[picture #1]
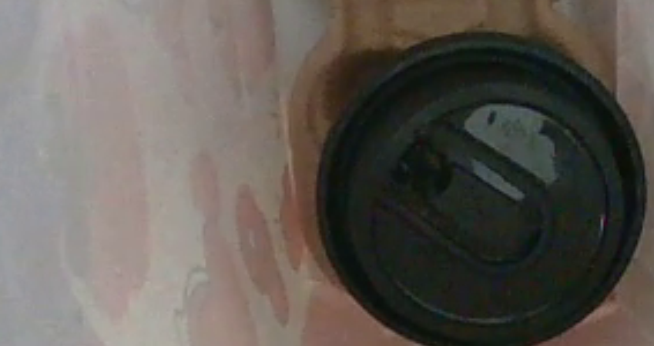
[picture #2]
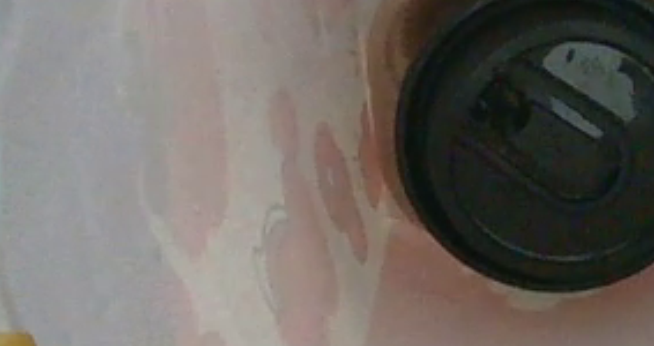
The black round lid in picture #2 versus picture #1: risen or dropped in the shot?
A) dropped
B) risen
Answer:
B) risen
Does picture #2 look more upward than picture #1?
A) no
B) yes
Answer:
A) no
